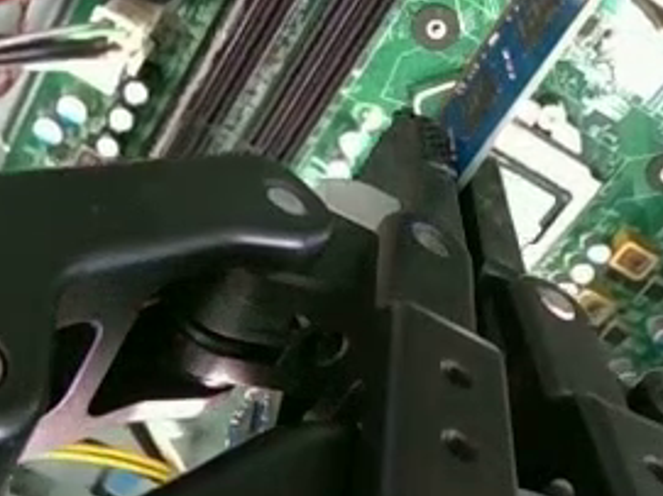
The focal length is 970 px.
**Is the distance from the camera to the spot at (138, 98) greater than the distance to the spot at (45, 470)?
A. Yes B. No**
B

**How far is the spot at (199, 494) from me, looking through this camera?
A. 21.3 centimetres B. 12.9 centimetres C. 7.8 centimetres D. 4.7 centimetres**
C

**quick check: the spot at (382, 372) or the spot at (541, 335) closer to cam?
A. the spot at (541, 335) B. the spot at (382, 372)**
B

**Does the gap between the lens and the spot at (351, 221) exceed 6 centimetres?
A. No B. Yes**
B

**does the spot at (250, 262) exceed 7 centimetres in distance from the camera
A. No B. Yes**
B

